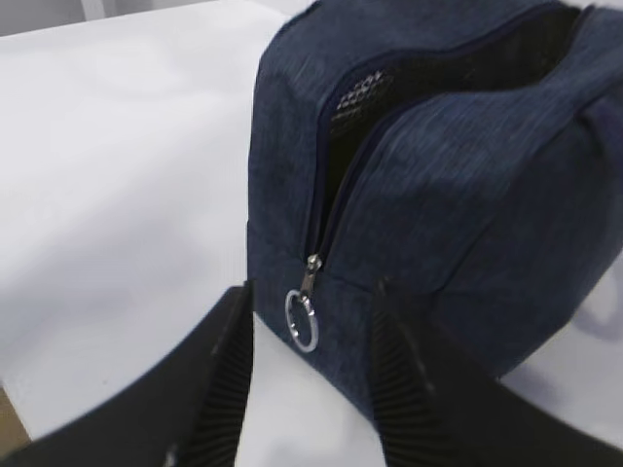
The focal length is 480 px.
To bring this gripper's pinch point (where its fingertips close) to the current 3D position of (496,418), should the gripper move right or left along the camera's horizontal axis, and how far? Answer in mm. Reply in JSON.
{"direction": "right", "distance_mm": 26}

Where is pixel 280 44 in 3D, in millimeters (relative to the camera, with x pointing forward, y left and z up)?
(204, 14, 73)

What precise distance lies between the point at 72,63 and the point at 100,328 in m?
0.427

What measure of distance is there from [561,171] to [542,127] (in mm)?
17

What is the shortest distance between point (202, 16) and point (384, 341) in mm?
799

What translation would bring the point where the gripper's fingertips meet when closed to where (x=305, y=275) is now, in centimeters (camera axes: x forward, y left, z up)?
(10.6, 0.3, -0.3)

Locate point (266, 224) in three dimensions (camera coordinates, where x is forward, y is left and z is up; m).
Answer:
(0.230, 0.023, -0.004)

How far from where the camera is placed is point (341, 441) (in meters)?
0.250

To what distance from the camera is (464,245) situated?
17.6cm

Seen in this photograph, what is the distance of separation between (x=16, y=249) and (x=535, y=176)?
34.5 centimetres

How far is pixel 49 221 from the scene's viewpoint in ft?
1.215

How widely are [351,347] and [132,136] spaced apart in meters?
0.338

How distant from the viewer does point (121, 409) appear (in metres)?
0.069

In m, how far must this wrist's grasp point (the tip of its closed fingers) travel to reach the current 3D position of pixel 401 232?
0.074

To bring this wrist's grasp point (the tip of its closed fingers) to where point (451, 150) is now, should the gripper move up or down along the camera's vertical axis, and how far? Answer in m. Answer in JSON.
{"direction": "up", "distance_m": 0.048}

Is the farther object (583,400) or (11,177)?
(11,177)

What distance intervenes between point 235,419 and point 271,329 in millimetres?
195

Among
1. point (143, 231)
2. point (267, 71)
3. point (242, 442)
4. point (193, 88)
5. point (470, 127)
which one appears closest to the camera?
point (470, 127)

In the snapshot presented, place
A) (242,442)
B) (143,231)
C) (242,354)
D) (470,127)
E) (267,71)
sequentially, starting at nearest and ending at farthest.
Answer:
(242,354), (470,127), (267,71), (242,442), (143,231)

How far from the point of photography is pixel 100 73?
1.900 feet

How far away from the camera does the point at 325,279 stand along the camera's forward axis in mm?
221

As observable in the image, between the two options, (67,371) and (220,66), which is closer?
(67,371)

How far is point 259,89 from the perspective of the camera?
0.685ft

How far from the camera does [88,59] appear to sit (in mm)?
607

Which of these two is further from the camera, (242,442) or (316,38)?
(242,442)

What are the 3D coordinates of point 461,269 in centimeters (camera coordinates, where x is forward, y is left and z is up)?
(18.5, -5.7, -2.1)

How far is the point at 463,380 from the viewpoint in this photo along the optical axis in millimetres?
76
